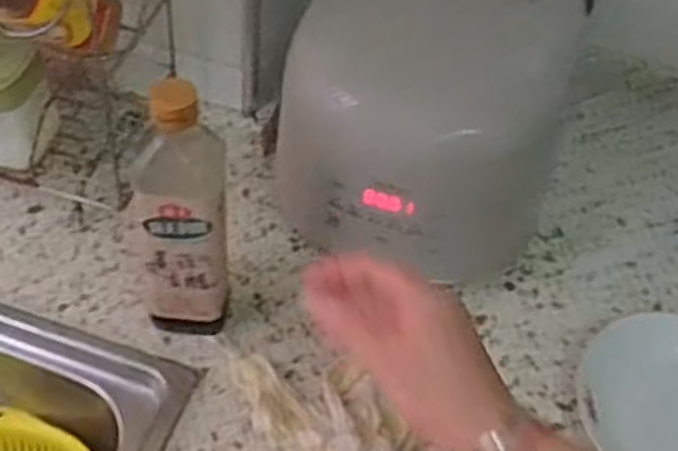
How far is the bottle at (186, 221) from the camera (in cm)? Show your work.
Edge pixels: (176, 77), (181, 332)
Physical span ≈ 18.8 cm
Span in the image = √((181 − 176)² + (332 − 77)²) = 255 px
Focal length ≈ 900 px
Distance from the camera = focal length × physical span / span in the image = 900 × 18.8 / 255 = 66.4 cm
